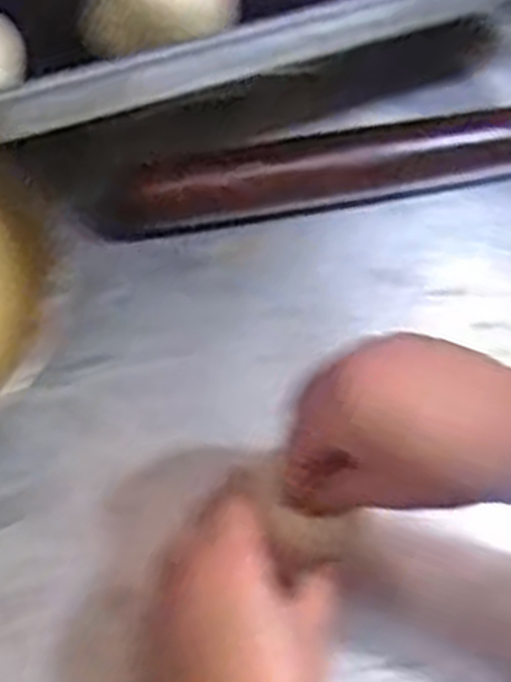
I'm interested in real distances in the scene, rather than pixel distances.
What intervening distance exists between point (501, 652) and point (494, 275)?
22.0 centimetres

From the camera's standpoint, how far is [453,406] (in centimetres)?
48.3

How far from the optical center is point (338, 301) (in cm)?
67.5

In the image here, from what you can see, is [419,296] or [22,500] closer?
[22,500]

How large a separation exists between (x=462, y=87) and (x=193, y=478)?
33.5 centimetres

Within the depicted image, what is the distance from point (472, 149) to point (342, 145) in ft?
0.262

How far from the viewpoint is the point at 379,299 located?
0.679m

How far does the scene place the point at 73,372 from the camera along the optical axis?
23.69 inches

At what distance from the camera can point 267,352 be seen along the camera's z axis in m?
0.650

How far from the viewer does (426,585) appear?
0.611 meters

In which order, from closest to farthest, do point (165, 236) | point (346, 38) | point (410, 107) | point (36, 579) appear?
point (36, 579) → point (346, 38) → point (165, 236) → point (410, 107)

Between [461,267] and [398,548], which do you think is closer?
[398,548]

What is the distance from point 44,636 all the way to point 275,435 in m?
0.164

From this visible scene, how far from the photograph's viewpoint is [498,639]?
23.77 inches

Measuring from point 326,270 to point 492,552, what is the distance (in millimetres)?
186

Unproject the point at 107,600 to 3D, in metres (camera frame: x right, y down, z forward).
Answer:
(-0.070, 0.123, 0.538)

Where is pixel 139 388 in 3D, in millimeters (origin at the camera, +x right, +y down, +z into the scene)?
(-61, 25, 609)

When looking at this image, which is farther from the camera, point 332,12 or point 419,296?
point 419,296

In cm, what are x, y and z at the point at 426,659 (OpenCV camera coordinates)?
(8.2, 15.4, 56.3)

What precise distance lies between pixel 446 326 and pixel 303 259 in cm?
9.1

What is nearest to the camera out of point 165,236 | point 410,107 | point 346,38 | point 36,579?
point 36,579

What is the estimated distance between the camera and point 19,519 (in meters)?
0.561

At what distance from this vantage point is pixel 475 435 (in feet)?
1.573
